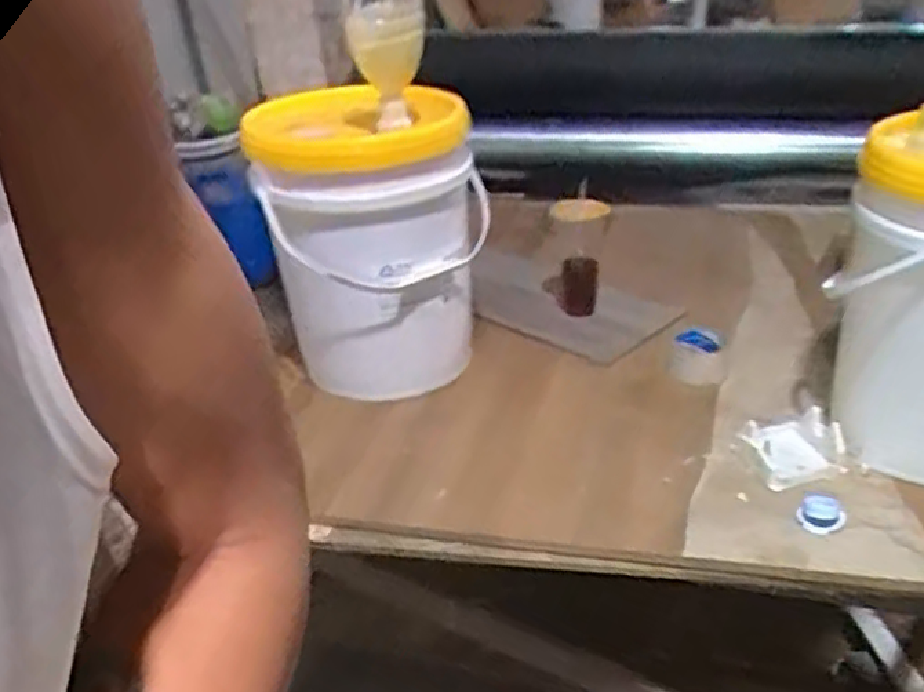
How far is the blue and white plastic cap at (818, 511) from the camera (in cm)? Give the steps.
Edges: (796, 514), (846, 514)
Physical size: about 5.9 cm
Size in the image = 846 - 796 = 50 px
Focal length: about 840 px
Depth = focal length * physical size / size in the image = 840 * 5.9 / 50 = 99.1 cm
